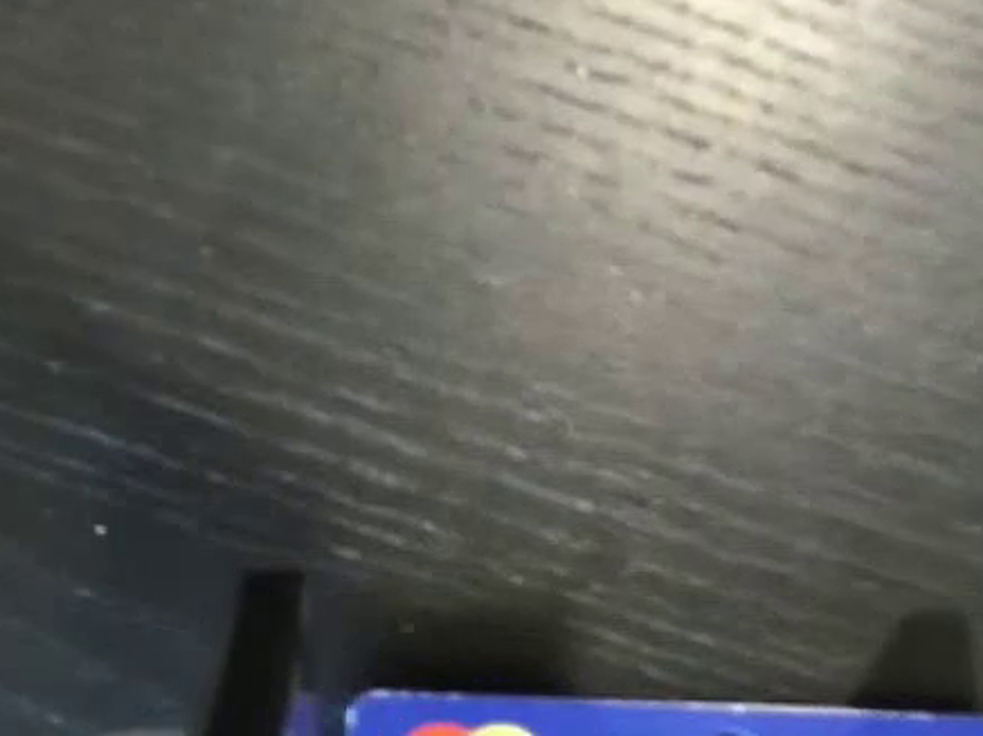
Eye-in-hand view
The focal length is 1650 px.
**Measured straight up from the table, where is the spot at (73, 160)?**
0.0 inches.

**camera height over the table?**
7.8 inches.

